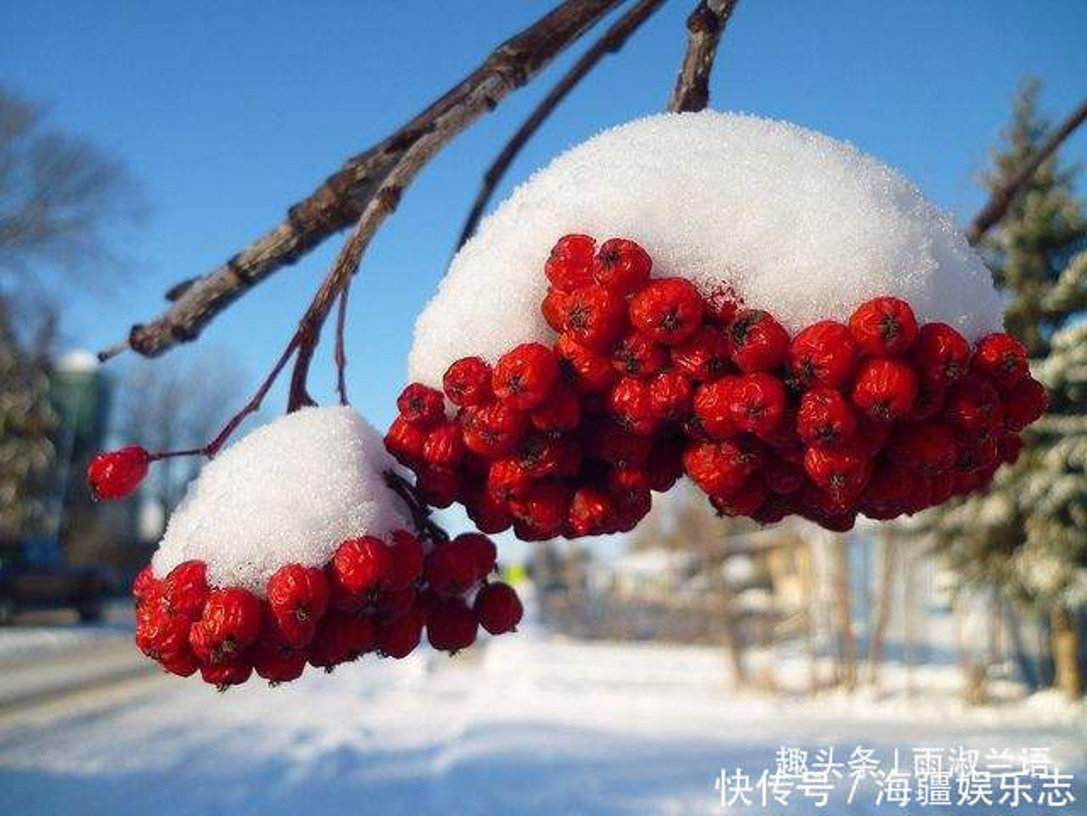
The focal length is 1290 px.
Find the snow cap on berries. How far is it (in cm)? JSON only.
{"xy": [715, 233], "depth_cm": 17.5}
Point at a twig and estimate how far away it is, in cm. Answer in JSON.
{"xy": [340, 345], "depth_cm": 21.3}
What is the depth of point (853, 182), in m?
0.179
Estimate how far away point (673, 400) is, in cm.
16.8
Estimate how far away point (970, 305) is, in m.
0.178
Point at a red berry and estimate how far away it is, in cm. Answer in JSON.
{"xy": [722, 463], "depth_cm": 17.2}
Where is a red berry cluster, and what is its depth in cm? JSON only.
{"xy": [707, 408], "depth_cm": 16.8}
